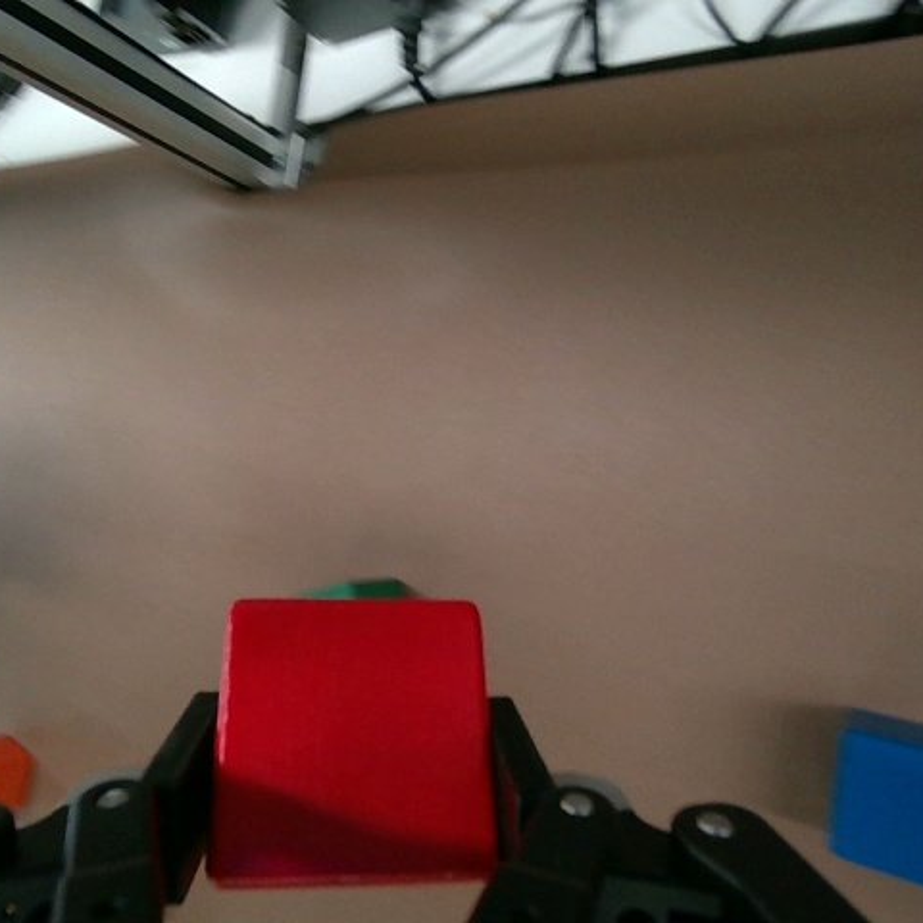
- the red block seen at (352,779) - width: 5.0 centimeters
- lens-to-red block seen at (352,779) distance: 13.4 centimeters
